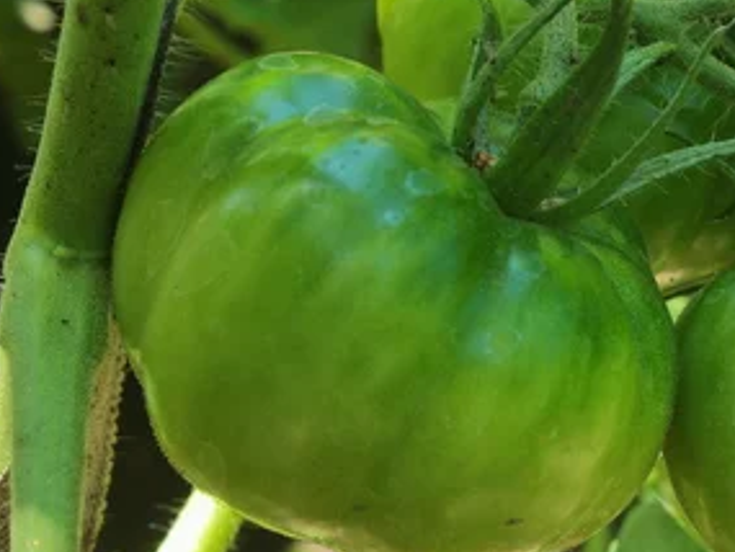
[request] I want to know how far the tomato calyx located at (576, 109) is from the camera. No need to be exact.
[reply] 0.32 metres
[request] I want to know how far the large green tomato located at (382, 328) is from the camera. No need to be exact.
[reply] 0.33 metres
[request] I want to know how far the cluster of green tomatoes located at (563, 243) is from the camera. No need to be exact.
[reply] 0.34 metres
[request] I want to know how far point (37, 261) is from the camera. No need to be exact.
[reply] 0.34 metres
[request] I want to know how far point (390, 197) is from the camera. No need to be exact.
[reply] 0.33 metres
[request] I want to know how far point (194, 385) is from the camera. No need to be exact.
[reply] 0.33 metres
